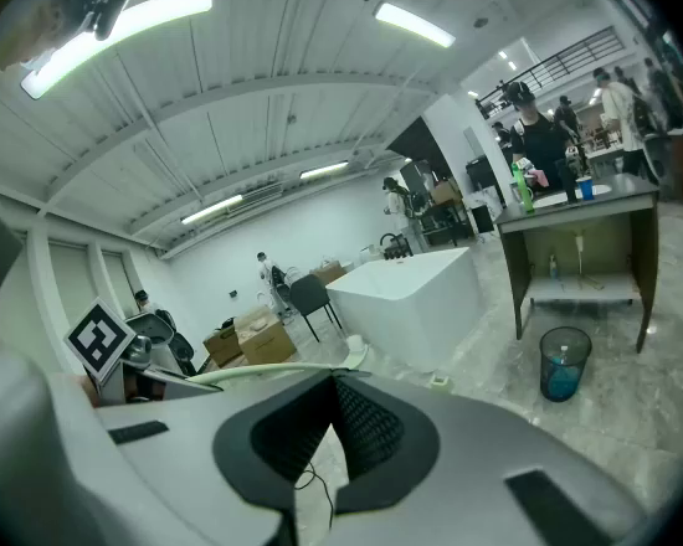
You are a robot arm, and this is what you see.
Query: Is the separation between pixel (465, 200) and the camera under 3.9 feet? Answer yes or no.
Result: No
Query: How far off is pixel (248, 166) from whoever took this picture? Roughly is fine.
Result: 9 feet
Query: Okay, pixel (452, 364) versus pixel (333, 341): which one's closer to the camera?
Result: Pixel (452, 364)
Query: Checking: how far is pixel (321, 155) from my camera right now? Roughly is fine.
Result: 11 feet
